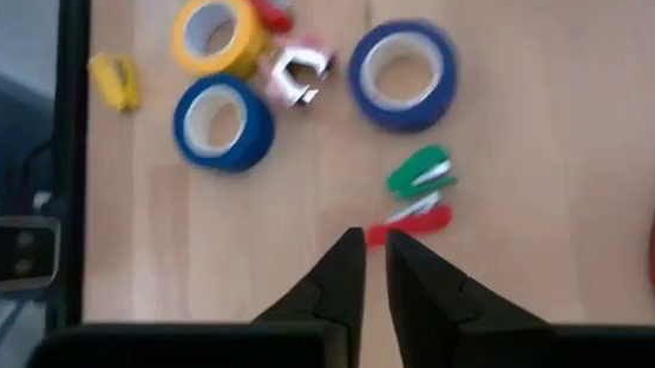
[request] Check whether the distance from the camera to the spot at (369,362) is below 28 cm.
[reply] Yes
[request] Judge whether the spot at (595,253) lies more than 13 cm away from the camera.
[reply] Yes
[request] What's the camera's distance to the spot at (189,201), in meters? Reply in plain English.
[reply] The distance between the lens and the spot at (189,201) is 0.265 m.
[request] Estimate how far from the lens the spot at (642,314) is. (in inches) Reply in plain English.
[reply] From the viewpoint of this photo, the spot at (642,314) is 7.1 in away.
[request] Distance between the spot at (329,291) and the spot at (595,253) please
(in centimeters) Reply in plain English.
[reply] The real-world distance between the spot at (329,291) and the spot at (595,253) is approximately 18.4 cm.
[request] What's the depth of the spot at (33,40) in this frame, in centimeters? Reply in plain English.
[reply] Along the camera's viewing axis, the spot at (33,40) is 32.5 cm out.
